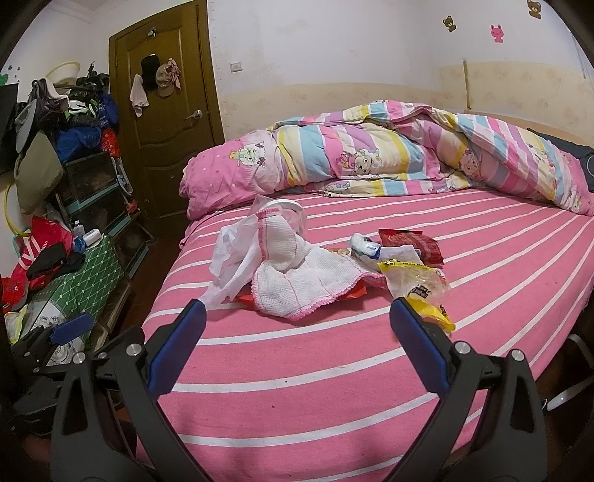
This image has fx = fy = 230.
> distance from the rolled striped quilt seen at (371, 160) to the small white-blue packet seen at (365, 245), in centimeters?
43.8 centimetres.
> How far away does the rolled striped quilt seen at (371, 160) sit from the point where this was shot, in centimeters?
63.7 centimetres.
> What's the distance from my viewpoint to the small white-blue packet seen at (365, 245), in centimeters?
29.9 centimetres.
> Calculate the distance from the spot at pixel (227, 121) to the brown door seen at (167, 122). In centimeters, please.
47.3 centimetres.
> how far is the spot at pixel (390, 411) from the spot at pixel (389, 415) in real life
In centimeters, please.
0.5 centimetres.
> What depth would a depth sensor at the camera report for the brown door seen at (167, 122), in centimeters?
136.9 centimetres.
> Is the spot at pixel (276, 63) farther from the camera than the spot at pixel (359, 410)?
Yep.
